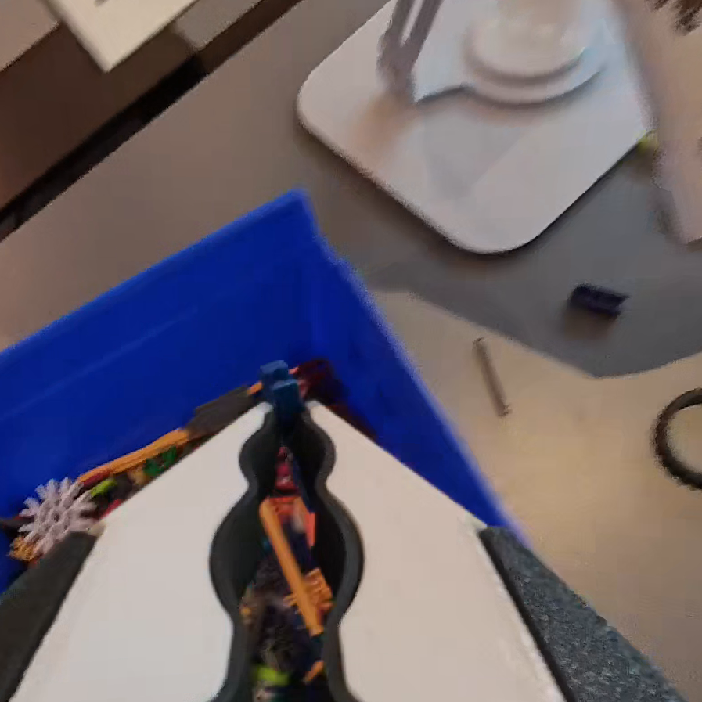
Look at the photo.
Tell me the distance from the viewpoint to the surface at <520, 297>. Depth: 0.334 meters.
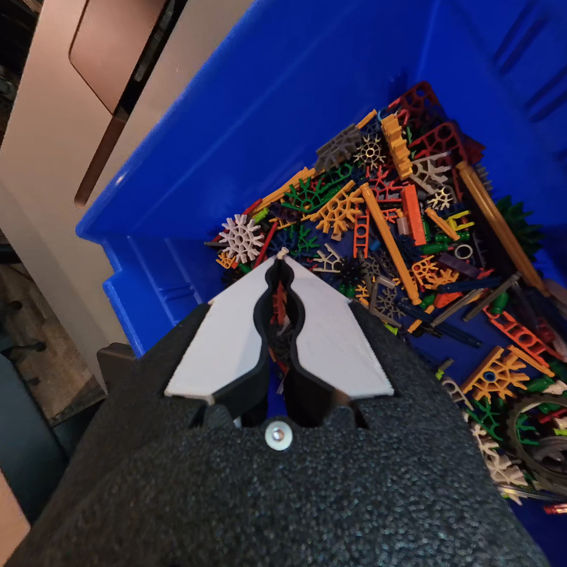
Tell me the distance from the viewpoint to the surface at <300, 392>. Depth: 0.073 meters.
